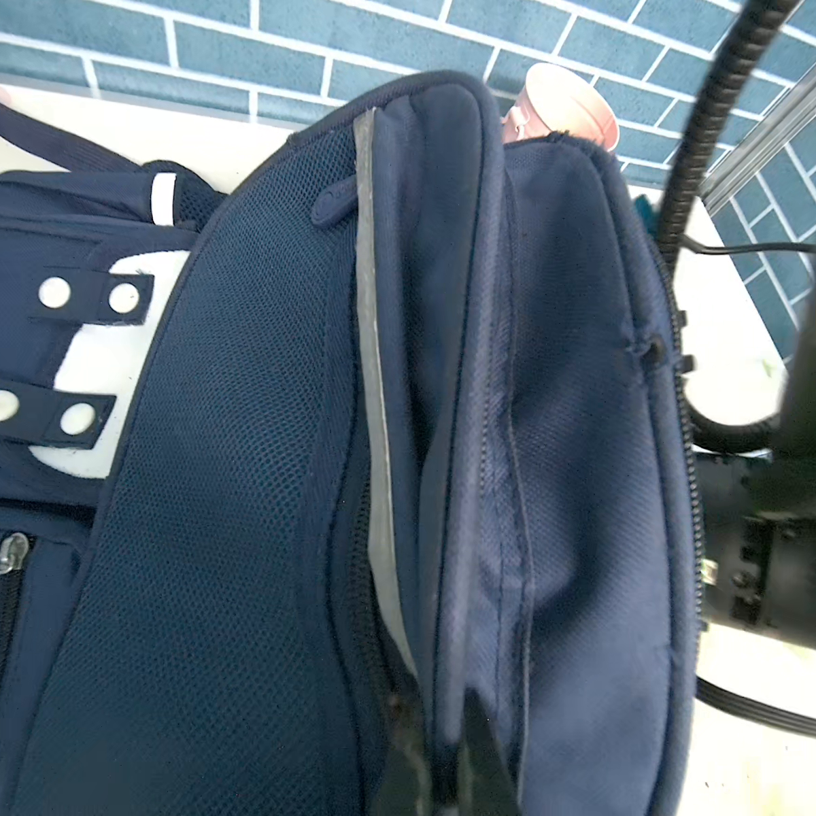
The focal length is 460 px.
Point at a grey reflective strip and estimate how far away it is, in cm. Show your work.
Pixel: (368, 304)
Endpoints: (356, 118), (394, 641)
Apparent span = sqrt((394 - 356)^2 + (641 - 118)^2) = 524 px
True span: about 14.7 cm
Depth = focal length * true span / apparent span = 460 * 14.7 / 524 = 12.9 cm
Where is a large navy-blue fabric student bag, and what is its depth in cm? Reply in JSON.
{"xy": [313, 579], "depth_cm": 11.4}
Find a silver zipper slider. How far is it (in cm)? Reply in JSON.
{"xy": [14, 548], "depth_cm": 19.7}
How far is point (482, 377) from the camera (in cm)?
9.3
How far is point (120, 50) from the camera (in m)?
0.37
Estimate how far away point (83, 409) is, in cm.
22.3
